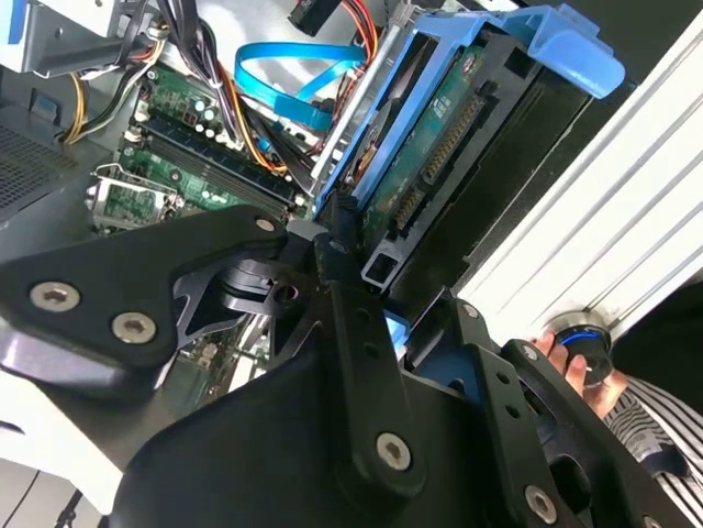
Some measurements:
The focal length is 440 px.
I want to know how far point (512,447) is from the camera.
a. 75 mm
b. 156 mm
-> a
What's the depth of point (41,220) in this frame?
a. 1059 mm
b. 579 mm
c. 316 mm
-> c
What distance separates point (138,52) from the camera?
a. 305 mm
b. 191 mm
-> a
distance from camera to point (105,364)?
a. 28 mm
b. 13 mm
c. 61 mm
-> c
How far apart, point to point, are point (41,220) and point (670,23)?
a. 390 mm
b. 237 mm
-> a
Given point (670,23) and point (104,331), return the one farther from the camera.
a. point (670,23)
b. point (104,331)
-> a
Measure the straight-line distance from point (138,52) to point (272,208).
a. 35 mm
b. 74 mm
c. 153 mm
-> c
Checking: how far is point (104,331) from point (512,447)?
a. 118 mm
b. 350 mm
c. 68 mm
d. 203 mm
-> c
